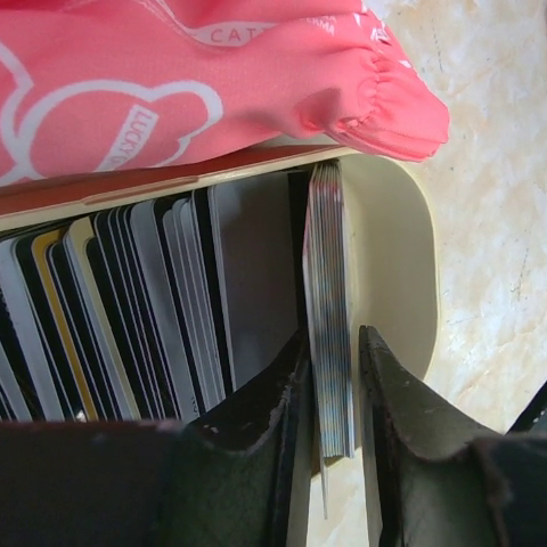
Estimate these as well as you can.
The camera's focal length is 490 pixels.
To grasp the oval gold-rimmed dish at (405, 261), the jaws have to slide right.
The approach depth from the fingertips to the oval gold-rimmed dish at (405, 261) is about 0.04 m.
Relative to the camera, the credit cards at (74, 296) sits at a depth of 0.12 m.
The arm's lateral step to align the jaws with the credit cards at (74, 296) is 0.06 m left.
